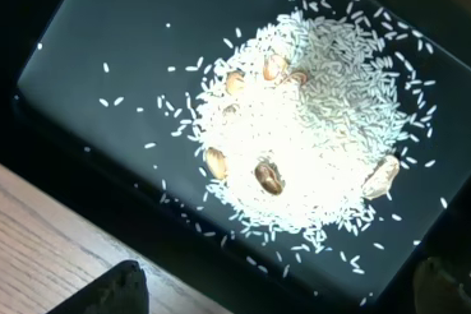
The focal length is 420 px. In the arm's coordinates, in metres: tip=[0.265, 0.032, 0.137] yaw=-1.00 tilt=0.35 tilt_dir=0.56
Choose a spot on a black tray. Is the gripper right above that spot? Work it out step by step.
Black tray: at (58, 8)
Going straight down, the gripper lands at: (274, 169)
Offset right in the image ≈ -0.123 m
Offset up in the image ≈ 0.090 m
Image right, in the arm's axes = (cos(yaw), sin(yaw)) = (cos(-1.00), sin(-1.00)) = (0.540, -0.841)
Image up, in the arm's axes = (-sin(yaw), cos(yaw)) = (0.841, 0.540)
Move = offset right × image right + offset up × image up = -0.123 × (0.540, -0.841) + 0.090 × (0.841, 0.540) = (0.009, 0.152) m
Target = tip + move = (0.265, 0.032) + (0.009, 0.152) = (0.274, 0.184) m
Distance to move = √(0.009² + 0.152²) = 0.152 m
Lined up (within 0.02 m)? 0.152 ≥ 0.02, so no
